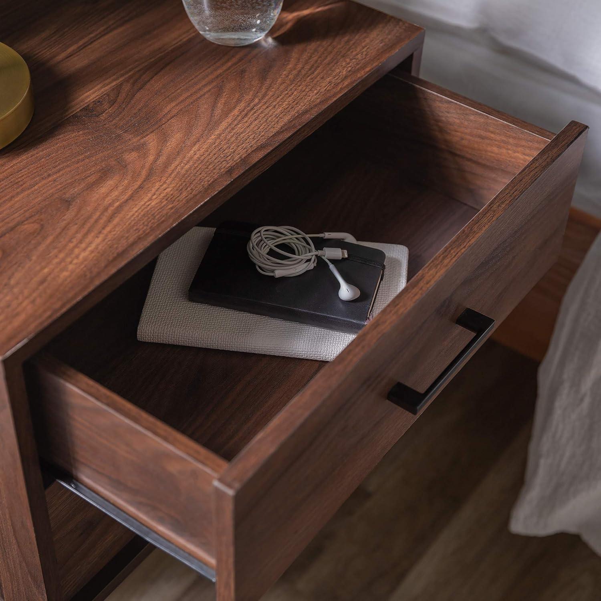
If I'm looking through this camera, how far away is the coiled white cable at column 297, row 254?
1.24 m
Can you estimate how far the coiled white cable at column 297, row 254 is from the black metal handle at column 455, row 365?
0.21 m
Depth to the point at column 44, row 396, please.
1.03 m
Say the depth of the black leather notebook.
1.21 m
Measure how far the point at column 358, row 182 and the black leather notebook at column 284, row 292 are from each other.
0.25 m
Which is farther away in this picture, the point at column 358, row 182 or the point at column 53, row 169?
the point at column 358, row 182
